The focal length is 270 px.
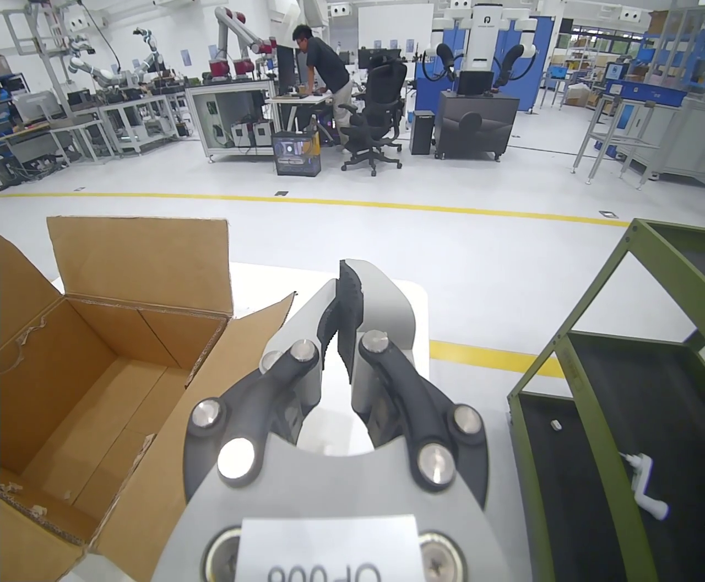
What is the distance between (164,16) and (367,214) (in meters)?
6.05

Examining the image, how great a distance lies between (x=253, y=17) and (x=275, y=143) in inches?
151.61

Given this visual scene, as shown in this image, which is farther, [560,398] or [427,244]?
[427,244]

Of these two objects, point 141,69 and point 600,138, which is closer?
point 600,138

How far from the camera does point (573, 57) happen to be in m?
4.49

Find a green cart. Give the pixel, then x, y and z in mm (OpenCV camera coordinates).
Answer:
[606,386], at (628, 239, 575)

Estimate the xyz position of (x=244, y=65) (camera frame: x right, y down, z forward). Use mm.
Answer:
(-1229, -2795, 3208)

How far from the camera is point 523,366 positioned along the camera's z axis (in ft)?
3.52

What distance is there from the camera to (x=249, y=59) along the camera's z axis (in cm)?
323.7

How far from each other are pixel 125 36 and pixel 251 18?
239.8 centimetres

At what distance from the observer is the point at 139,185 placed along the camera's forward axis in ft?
9.63

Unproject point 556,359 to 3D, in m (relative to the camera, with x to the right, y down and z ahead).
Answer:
(0.921, 0.320, 1.077)

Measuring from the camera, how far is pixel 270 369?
0.08 meters

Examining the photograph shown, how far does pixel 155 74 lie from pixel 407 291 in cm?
620.4

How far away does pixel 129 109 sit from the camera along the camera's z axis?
12.709 feet

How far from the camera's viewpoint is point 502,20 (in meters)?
2.36

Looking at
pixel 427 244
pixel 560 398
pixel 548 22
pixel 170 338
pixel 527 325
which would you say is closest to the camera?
pixel 170 338

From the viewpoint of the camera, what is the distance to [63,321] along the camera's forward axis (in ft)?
1.28
